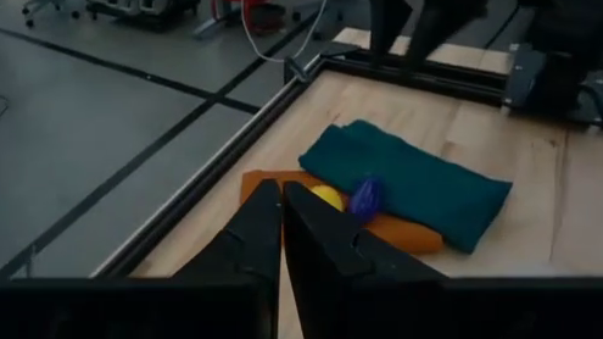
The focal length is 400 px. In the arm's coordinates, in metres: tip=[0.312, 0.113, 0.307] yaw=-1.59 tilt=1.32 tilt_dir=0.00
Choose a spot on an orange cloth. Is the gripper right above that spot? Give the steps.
Orange cloth: pixel (403, 233)
Going straight down, the gripper lands: below the picture
Offset right in the picture ~ 0.148 m
Offset up in the picture ~ 0.227 m
Picture right, in the arm's axes = (cos(yaw), sin(yaw)) = (cos(-1.59), sin(-1.59)) = (-0.019, -1.000)
Picture up, in the arm's axes = (-sin(yaw), cos(yaw)) = (1.000, -0.019)
Move = offset right * picture right + offset up * picture up = 0.148 * (-0.019, -1.000) + 0.227 * (1.000, -0.019) = (0.224, -0.152) m
Goal = tip + move = (0.312, 0.113) + (0.224, -0.152) = (0.536, -0.039) m
Distance to move = sqrt(0.224**2 + (-0.152)**2) = 0.271 m
Lined up (within 0.02 m)? 0.271 >= 0.02, so no
